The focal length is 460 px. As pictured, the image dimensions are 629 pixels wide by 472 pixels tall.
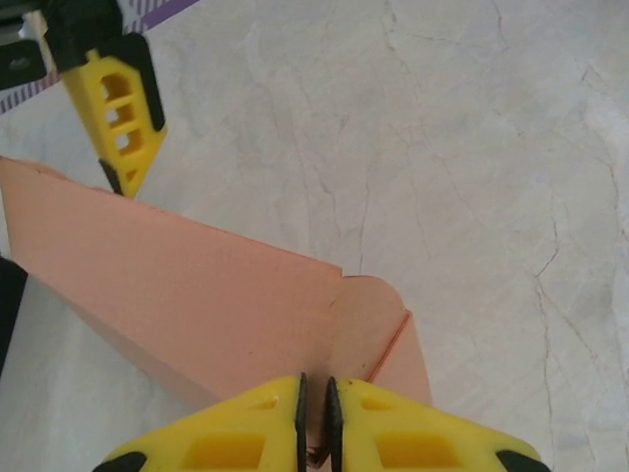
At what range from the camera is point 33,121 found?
50.0cm

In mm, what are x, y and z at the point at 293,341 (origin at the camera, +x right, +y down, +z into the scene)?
(-4, 22, 97)

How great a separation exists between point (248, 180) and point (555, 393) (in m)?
0.211

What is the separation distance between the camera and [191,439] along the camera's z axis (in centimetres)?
6.7

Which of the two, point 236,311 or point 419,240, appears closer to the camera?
point 236,311

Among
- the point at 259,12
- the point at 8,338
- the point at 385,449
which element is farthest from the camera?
the point at 259,12

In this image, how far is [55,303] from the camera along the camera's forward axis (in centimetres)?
32.7

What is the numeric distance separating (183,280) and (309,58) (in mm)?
266

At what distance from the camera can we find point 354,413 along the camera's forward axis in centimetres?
7.4

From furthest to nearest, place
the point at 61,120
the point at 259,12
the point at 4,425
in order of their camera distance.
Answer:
the point at 61,120 → the point at 259,12 → the point at 4,425

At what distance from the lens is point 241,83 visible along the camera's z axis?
0.362 metres

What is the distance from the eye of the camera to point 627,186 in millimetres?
196

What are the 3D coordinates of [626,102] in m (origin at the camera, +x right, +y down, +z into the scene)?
(0.148, -0.063, 0.215)

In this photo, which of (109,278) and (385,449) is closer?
(385,449)

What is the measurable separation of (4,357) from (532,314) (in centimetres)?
33.5

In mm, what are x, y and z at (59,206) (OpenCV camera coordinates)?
(-86, -10, 154)

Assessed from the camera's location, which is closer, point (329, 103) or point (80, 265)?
point (80, 265)

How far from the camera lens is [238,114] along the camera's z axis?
1.123 ft

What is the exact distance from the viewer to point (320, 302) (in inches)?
3.69

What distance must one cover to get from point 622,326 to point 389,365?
11.7 cm

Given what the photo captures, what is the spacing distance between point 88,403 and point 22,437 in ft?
0.167

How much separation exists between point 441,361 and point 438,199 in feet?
0.270

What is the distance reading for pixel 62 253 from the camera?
0.155m
